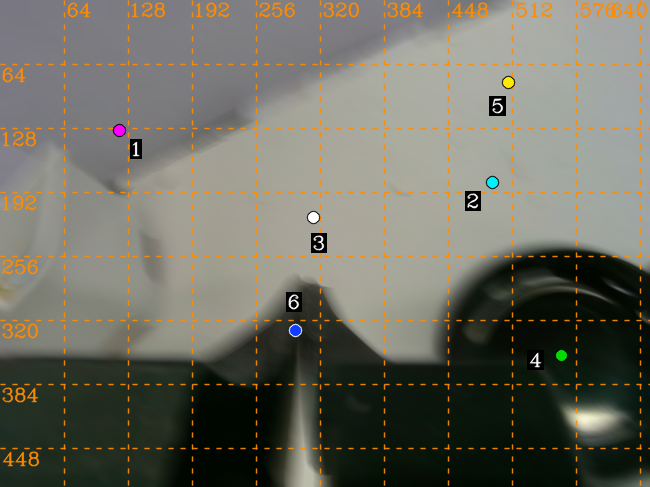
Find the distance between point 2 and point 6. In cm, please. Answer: ~30.7 cm
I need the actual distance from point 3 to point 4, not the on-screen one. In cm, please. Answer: ~28.1 cm
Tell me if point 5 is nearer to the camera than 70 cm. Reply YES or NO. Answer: YES
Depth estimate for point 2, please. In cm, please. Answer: ~35.2 cm
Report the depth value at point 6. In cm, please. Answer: ~10.0 cm
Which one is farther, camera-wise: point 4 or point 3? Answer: point 3
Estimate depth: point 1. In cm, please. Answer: ~74.6 cm
